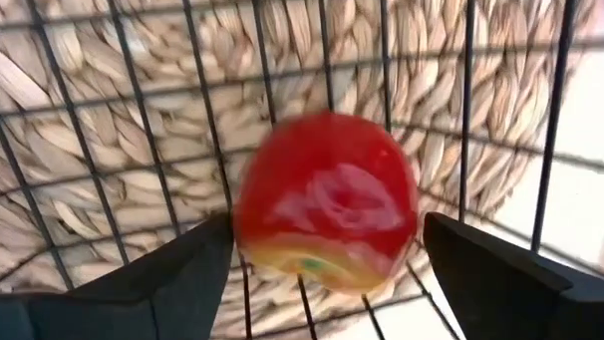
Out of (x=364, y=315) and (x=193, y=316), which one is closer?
(x=193, y=316)

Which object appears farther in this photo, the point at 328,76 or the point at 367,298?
the point at 367,298

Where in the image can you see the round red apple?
(326,200)

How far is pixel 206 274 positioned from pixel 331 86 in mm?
96

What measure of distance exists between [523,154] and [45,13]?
0.23m

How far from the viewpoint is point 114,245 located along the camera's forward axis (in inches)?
5.84

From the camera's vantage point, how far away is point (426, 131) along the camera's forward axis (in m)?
0.16

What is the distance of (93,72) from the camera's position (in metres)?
0.12

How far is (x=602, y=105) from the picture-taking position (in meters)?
0.18

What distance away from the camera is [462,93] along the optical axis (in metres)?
0.16

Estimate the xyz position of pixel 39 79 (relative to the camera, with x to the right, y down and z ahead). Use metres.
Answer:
(-0.099, -0.034, 0.121)

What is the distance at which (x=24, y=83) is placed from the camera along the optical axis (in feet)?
0.40

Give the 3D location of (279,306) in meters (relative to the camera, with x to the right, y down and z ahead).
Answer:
(-0.012, 0.076, 0.180)

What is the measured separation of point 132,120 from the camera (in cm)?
13.2

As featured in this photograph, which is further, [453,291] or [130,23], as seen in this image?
[130,23]

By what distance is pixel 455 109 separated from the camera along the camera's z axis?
0.16 metres

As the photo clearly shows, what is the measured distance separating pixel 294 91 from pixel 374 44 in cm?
4.0

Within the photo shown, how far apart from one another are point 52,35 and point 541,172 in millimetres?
243
